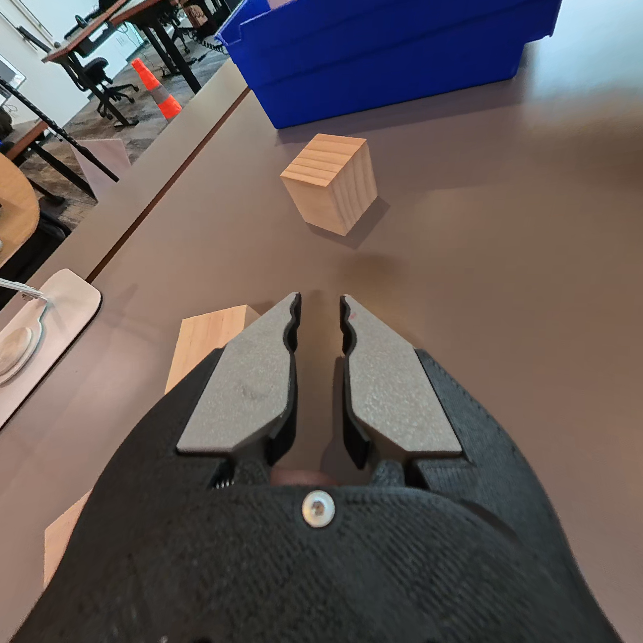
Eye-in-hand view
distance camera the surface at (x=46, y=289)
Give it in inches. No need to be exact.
Around 15 in
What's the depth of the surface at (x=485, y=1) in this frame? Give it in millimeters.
Around 199 mm
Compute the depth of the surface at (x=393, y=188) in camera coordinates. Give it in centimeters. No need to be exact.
Around 24 cm
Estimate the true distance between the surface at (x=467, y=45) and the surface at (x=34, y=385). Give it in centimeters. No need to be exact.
Around 53 cm
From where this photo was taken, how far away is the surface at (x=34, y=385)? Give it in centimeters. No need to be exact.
Around 29 cm
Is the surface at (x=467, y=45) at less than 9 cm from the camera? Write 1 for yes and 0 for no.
0
